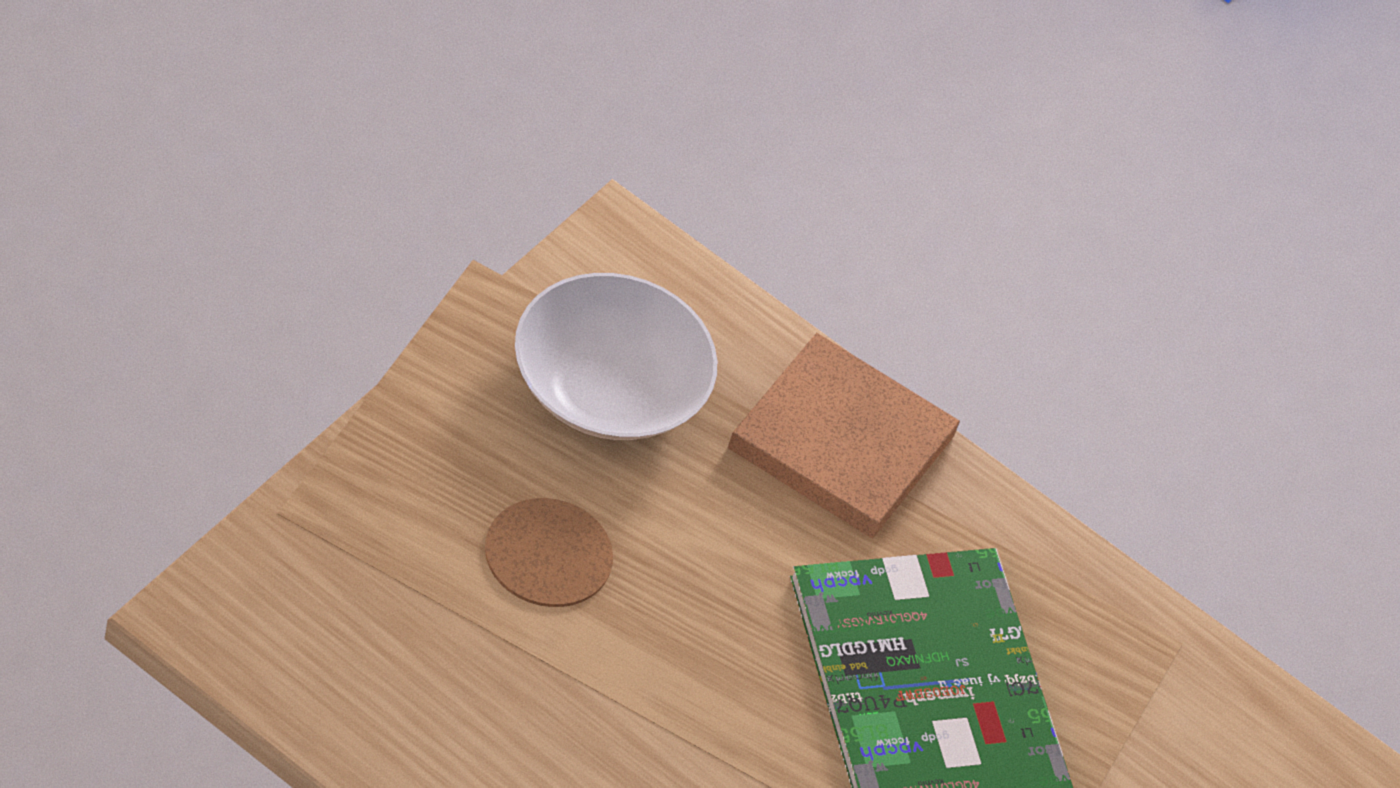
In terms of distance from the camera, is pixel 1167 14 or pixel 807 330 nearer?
pixel 807 330

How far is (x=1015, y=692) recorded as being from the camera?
3.497m

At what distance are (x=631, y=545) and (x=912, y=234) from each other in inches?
58.03

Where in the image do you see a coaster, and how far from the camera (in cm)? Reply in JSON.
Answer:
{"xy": [549, 552], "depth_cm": 350.6}

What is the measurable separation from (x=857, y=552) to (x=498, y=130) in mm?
1458

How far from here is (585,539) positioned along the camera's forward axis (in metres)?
3.519

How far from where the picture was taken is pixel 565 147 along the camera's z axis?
16.182 ft

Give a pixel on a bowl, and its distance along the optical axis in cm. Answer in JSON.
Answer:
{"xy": [615, 356], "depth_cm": 362.7}

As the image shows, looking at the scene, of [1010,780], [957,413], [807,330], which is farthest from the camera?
[957,413]

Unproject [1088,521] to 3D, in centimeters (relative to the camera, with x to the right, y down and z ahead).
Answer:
(38.9, 12.8, 476.6)

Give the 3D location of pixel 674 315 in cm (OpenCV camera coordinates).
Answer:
(-1.9, -6.0, 362.4)

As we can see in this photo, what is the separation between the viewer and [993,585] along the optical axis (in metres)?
3.552

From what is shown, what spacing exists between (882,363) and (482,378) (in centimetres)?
129.1

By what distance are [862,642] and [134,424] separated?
1313 mm

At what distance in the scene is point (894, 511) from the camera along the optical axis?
3.592 meters

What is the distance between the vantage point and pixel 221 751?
441.2 cm

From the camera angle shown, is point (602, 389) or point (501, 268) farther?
point (501, 268)

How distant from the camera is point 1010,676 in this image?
3.505 meters

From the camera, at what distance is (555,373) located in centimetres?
360.6
